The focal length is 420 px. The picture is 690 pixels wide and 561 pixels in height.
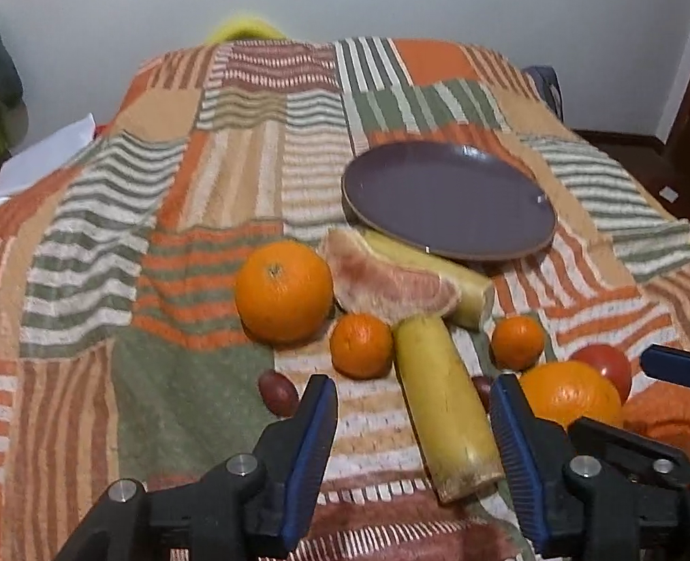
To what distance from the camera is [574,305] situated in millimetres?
292

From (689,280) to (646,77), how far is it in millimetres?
1927

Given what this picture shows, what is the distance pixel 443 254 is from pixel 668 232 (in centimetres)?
27.2

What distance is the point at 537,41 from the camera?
4.396 feet

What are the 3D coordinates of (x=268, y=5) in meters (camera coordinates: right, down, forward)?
(-0.285, -0.880, 1.136)

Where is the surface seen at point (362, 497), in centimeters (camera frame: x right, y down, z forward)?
(0.5, 10.3, 18.1)

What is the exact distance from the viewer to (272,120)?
474 mm

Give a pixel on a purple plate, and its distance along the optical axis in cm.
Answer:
[449,200], 36.7 cm

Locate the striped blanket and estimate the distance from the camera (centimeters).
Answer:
(197,358), 25.1 centimeters

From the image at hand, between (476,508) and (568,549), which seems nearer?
(568,549)

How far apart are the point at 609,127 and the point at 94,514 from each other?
2264mm

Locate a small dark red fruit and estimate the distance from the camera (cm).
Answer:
(278, 393), 21.7 cm

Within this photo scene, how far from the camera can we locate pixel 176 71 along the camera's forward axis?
0.532m

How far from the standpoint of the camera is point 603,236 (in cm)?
33.1

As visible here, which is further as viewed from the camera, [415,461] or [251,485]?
[415,461]

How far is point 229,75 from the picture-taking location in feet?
1.753

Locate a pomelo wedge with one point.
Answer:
(394,283)

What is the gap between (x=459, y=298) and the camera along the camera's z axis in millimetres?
241

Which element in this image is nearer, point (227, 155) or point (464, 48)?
point (227, 155)

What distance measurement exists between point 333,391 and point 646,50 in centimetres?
218.0

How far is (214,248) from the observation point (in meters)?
0.314
